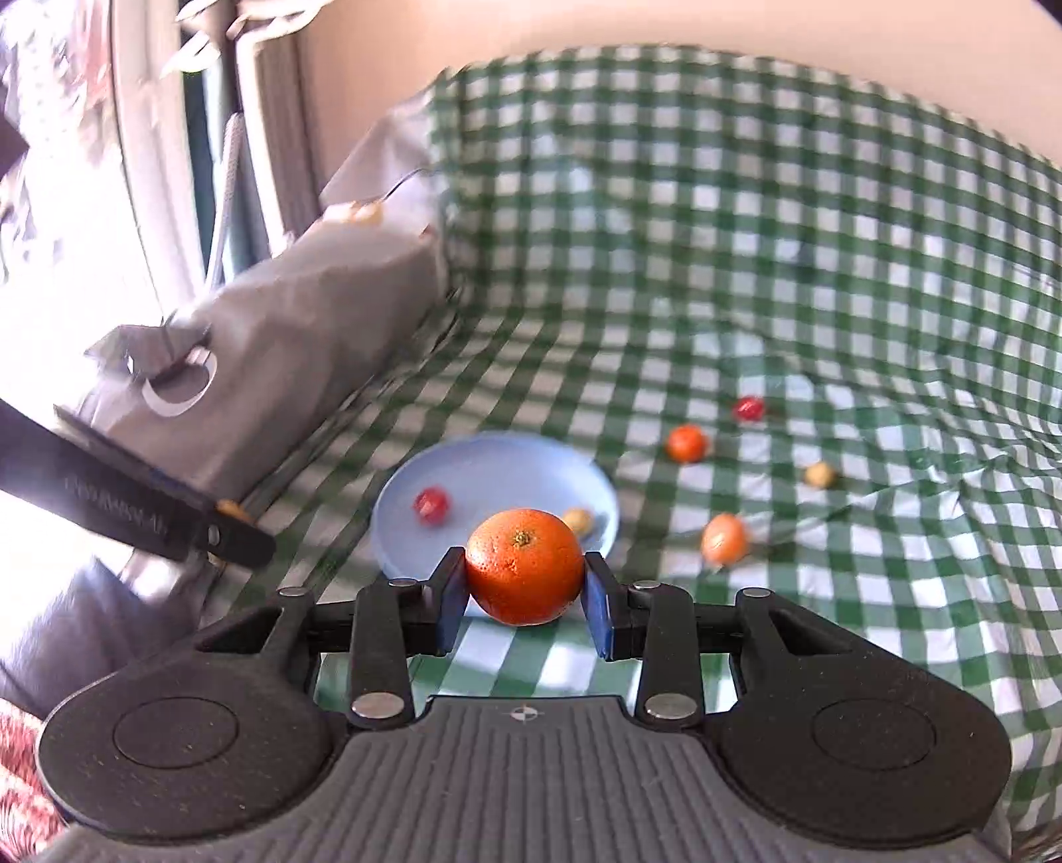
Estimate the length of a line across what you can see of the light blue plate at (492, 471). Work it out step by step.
Actual size ≈ 20.2 cm
Opposite edges: (372, 517), (610, 484)
Size in the image = sqrt((610 - 372)^2 + (517 - 484)^2) = 240 px
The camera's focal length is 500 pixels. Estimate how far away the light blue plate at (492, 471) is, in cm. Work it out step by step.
Depth = focal length * actual size / size in the image = 500 * 20.2 / 240 = 42.1 cm
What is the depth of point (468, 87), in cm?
63.4
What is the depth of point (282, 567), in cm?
36.8
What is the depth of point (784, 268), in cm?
59.3
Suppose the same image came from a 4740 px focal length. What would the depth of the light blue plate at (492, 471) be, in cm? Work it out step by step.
Depth = focal length * actual size / size in the image = 4740 * 20.2 / 240 = 398.9 cm
